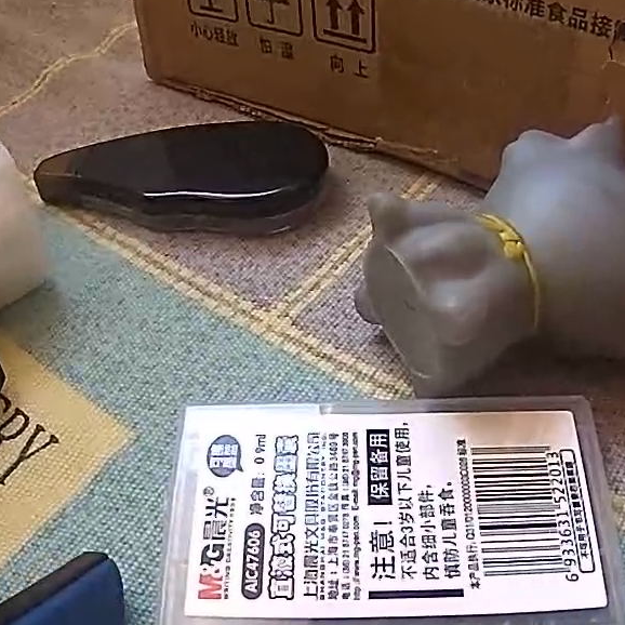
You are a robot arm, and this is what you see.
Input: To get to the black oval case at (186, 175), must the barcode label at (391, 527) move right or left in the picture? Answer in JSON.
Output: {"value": "left"}
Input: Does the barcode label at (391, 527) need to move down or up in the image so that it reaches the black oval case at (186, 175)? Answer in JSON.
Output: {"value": "up"}
